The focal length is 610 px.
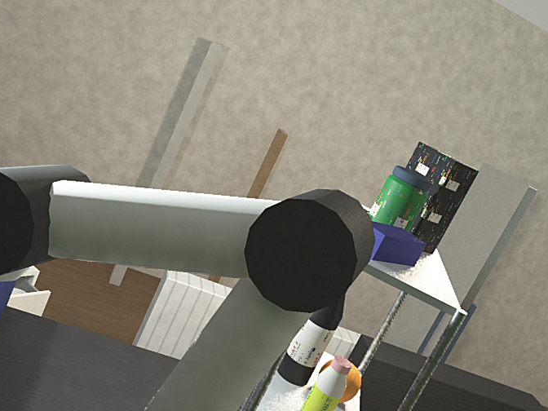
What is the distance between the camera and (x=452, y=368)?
7.602 feet

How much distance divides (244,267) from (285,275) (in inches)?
1.94

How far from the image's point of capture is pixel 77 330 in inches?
58.89

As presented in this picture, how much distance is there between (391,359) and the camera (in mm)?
2129

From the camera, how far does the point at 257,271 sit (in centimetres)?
58.2

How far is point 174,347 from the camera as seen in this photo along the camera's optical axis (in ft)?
7.432

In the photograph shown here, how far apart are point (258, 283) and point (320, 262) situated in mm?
64

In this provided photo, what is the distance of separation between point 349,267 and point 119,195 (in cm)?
24.8

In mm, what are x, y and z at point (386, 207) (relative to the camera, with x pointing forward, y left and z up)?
(916, -168, -3)

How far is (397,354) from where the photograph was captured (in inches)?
86.55

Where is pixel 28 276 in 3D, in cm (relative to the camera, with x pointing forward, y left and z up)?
(194.4, 77.0, -22.4)

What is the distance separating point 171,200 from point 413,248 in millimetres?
389

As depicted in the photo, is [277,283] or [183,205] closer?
[277,283]

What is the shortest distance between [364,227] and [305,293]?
0.098 metres

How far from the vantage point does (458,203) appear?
39.49 inches

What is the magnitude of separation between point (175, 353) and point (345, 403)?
1312 mm

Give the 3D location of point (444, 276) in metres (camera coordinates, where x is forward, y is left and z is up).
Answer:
(0.911, -0.254, -0.106)

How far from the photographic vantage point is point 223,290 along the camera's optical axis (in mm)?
2285

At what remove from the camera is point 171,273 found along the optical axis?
7.285 feet
